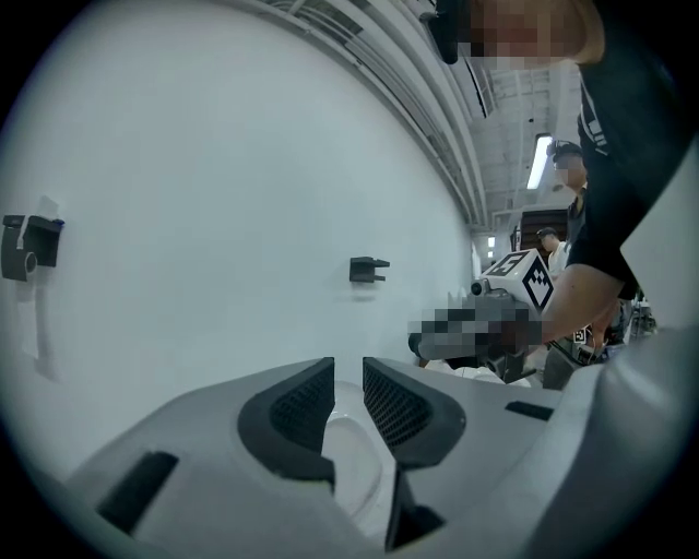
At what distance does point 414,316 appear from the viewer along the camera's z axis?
3.845ft

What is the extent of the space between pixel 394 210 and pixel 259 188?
0.815 m

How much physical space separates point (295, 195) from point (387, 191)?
25.15 inches

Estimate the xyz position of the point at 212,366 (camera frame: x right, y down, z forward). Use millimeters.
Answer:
(-380, 245, 349)

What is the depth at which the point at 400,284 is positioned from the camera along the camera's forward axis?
1.017 metres

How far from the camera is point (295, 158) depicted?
1.730 feet

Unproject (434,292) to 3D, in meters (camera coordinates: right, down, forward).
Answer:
(0.818, 0.133, 1.482)

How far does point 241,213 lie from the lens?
41.8cm

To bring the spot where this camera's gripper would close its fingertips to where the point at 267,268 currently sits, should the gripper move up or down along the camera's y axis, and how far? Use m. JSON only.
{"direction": "up", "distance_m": 0.085}

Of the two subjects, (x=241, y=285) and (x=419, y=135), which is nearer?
(x=241, y=285)

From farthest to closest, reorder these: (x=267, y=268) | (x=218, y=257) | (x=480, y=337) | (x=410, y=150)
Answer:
(x=410, y=150)
(x=267, y=268)
(x=218, y=257)
(x=480, y=337)

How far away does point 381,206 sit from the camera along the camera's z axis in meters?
0.899

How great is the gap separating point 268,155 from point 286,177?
0.102m

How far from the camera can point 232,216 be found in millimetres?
399

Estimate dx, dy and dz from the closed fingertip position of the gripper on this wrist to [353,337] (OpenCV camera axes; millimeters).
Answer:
(11, 219, 616)

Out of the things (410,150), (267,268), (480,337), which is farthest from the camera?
(410,150)

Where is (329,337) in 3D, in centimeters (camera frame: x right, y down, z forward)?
(-7.9, 23.8, 63.3)

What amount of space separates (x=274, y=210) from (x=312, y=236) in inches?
6.42

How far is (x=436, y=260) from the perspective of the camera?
1.549 metres

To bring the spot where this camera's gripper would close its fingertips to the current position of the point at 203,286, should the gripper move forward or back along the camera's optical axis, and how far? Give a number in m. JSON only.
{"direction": "forward", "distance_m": 0.241}

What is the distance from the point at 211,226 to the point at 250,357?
1.293 feet

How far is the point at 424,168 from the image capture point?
4.912 ft

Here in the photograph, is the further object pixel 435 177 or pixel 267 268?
pixel 435 177

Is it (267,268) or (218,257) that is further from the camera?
(267,268)

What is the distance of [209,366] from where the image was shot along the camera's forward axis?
0.343 m

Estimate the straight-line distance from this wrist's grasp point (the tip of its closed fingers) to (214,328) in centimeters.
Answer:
46.0

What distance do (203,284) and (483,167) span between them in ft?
10.990
